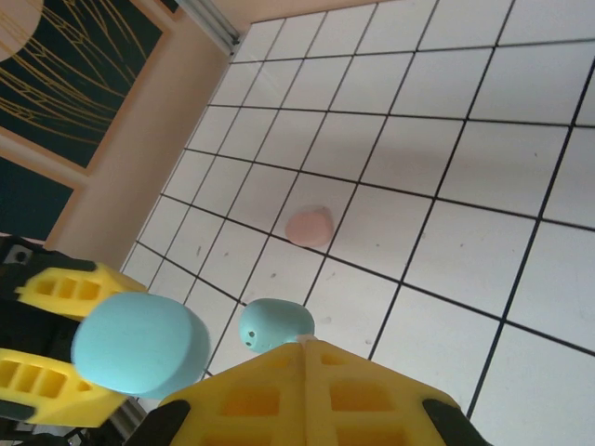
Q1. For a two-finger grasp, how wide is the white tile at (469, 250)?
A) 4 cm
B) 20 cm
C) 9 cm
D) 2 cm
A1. C

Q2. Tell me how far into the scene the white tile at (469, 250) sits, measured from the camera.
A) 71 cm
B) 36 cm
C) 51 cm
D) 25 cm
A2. B

